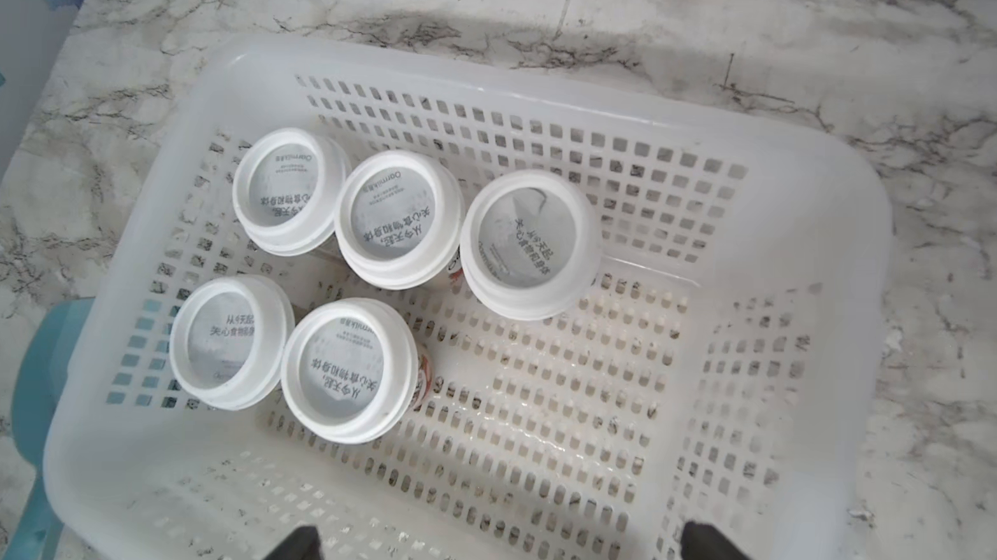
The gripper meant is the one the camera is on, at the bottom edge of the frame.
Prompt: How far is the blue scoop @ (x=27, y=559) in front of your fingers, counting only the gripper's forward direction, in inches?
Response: around 5.0in

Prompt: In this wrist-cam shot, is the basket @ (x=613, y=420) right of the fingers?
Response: yes

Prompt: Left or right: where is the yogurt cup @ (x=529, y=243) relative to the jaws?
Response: right

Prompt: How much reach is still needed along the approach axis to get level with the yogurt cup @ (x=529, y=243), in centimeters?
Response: around 13.6cm

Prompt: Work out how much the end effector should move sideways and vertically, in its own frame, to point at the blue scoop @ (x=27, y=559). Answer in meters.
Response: 0.320m to the left, 0.185m down

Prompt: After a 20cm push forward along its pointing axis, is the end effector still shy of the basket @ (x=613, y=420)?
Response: no

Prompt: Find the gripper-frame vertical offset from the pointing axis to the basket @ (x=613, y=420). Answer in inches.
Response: 3.4in down

